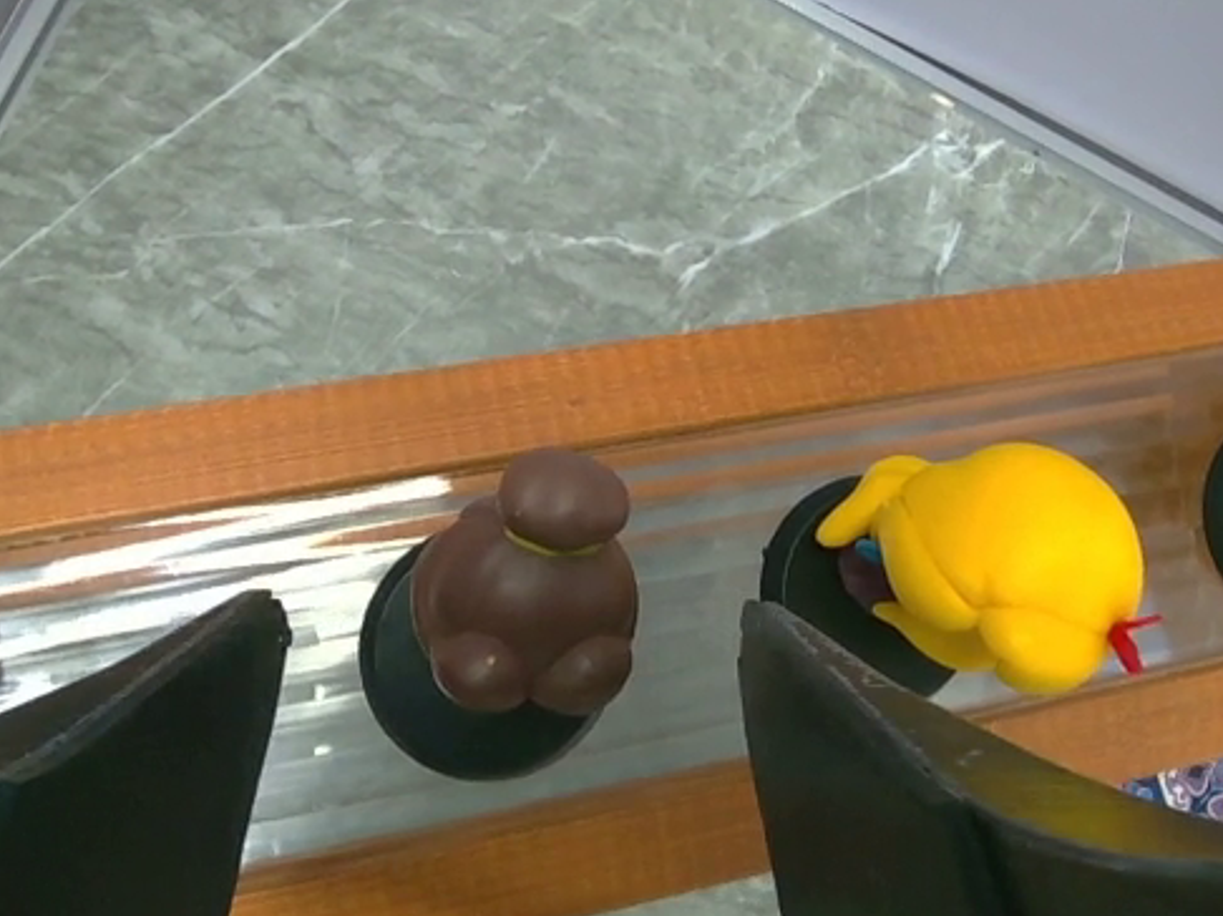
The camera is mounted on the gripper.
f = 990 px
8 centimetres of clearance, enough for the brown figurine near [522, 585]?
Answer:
Yes
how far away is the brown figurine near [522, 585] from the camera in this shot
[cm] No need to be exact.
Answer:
13 centimetres
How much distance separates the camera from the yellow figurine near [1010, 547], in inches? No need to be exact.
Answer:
5 inches
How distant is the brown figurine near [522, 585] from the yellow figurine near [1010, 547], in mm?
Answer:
69 millimetres
